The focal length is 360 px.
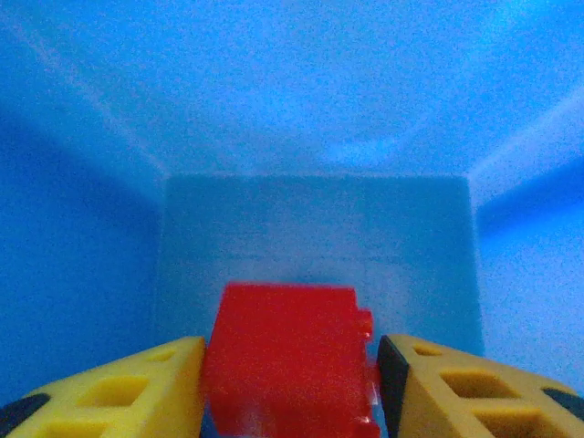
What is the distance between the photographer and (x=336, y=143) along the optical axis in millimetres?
129

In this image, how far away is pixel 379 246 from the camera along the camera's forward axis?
14.1 centimetres

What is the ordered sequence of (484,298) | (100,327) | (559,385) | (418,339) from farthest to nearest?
(484,298)
(100,327)
(418,339)
(559,385)

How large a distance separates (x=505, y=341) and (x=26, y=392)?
0.14 meters

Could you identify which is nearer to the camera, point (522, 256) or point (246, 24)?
point (246, 24)

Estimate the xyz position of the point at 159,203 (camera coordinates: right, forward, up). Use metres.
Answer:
(-0.052, 0.144, 0.007)

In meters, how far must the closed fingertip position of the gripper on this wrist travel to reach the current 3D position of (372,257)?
0.06

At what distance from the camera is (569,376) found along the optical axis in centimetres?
9.1

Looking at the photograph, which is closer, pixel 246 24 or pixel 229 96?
pixel 246 24

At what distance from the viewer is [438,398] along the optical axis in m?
0.06

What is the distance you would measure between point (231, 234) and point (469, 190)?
0.319 feet

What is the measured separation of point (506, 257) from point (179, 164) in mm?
124

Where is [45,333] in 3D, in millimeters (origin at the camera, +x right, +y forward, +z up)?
(-60, 88, -28)

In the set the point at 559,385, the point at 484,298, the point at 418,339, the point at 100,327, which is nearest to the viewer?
the point at 559,385

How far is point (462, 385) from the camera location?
7.2 cm

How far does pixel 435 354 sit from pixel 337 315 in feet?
0.07

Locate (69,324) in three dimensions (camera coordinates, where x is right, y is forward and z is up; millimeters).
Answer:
(-59, 96, -28)

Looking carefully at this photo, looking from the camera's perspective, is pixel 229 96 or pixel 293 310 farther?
pixel 229 96

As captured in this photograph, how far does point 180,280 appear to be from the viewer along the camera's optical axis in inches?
5.51

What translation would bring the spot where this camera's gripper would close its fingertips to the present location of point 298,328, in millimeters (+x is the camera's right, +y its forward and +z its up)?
(1, -13, 11)

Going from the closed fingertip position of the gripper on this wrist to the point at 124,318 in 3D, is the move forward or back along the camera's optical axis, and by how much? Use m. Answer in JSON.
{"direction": "forward", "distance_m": 0.029}

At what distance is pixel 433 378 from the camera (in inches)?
2.63

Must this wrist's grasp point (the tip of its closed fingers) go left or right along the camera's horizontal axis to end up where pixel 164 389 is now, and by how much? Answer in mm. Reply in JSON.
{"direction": "left", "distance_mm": 24}

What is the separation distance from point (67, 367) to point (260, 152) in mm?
90

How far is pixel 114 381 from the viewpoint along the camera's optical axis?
70 millimetres

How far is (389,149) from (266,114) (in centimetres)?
4.9

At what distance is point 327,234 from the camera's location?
0.14 metres
